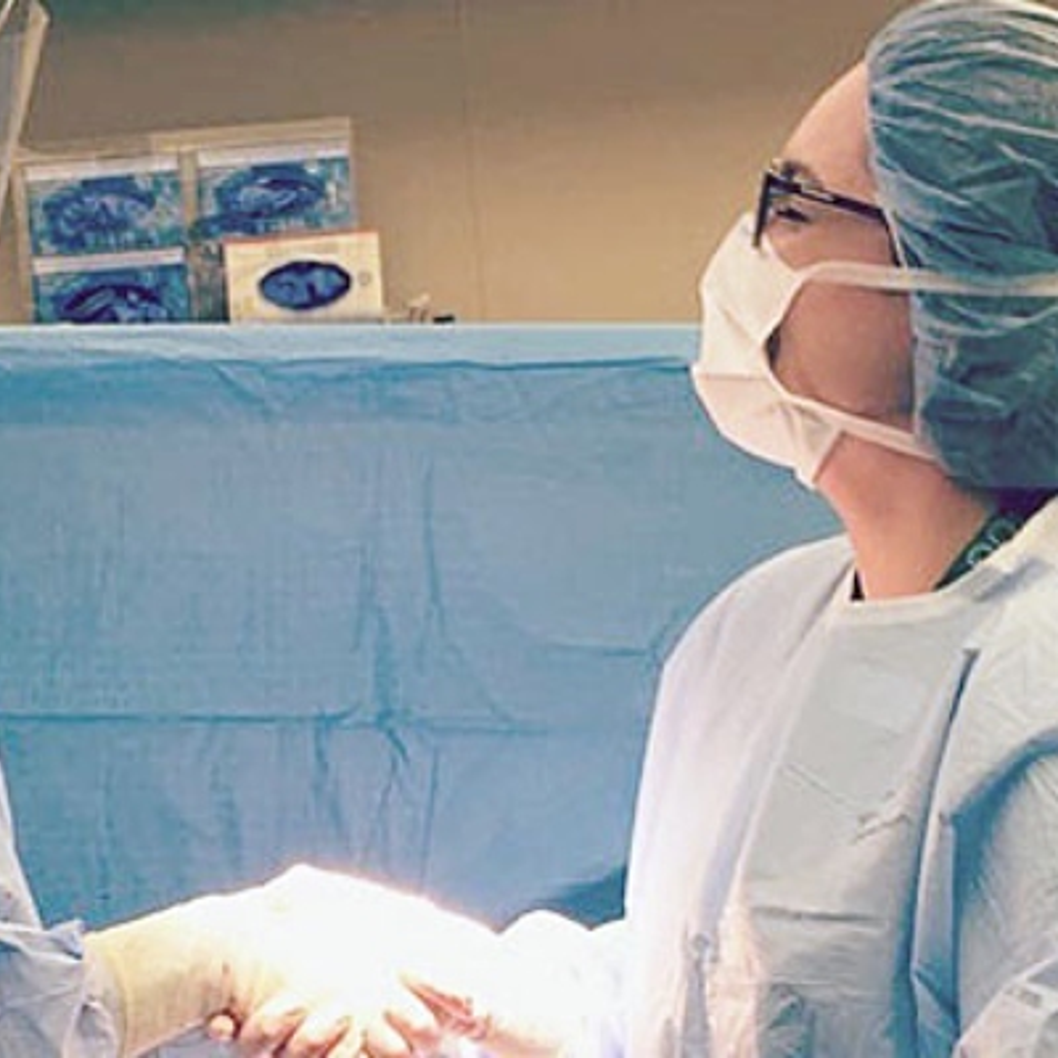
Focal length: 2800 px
The point at (x=559, y=823) is it farther from camera than the white surgical mask at (x=749, y=371)? Yes or no?
Yes.

How far does the camera sit from the black-framed eyeglasses at (x=800, y=189)? No need to be exact.
1.5 m.

I want to know how far the point at (x=326, y=818) is from the camera. No need to be exact.
2.1 m.

